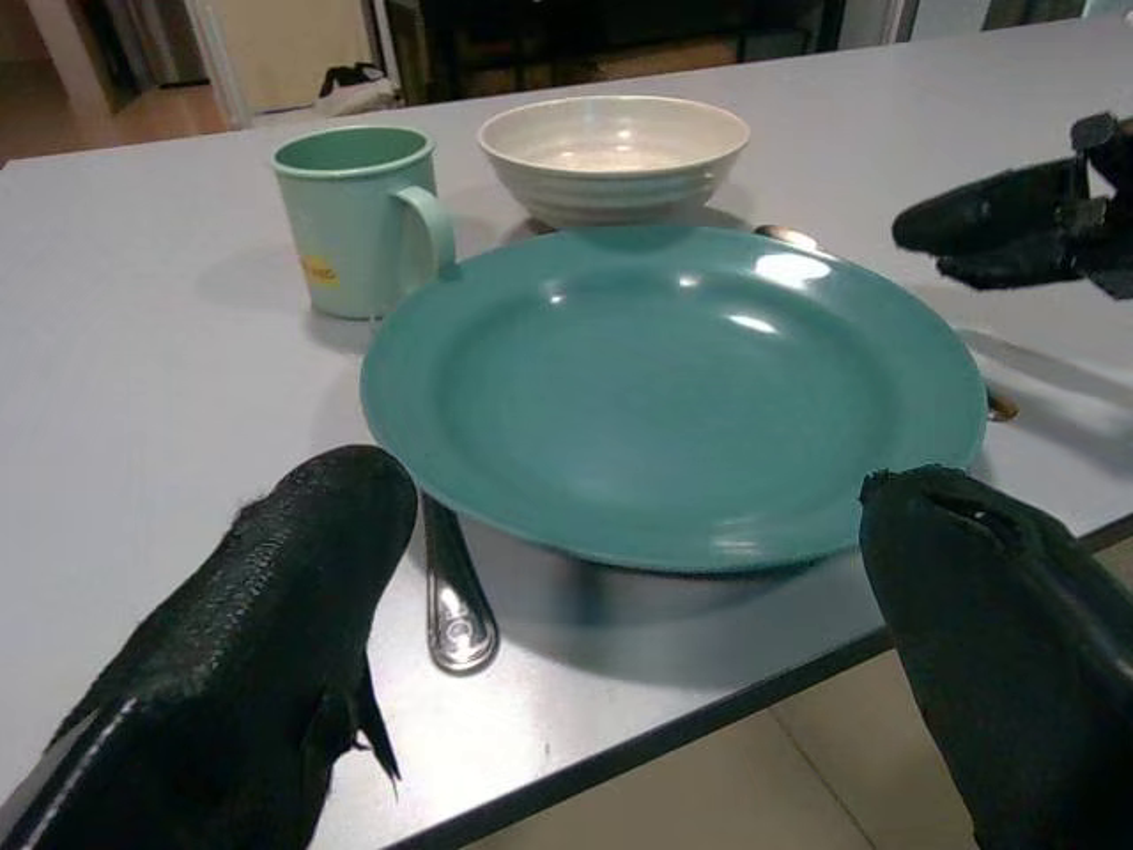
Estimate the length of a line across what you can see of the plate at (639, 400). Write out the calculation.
True span ≈ 22.1 cm
Edges: (362, 400), (986, 400)
Span in pixels = 986 - 362 = 624 px
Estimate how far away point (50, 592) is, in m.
0.247
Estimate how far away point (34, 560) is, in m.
0.258
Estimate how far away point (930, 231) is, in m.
0.298
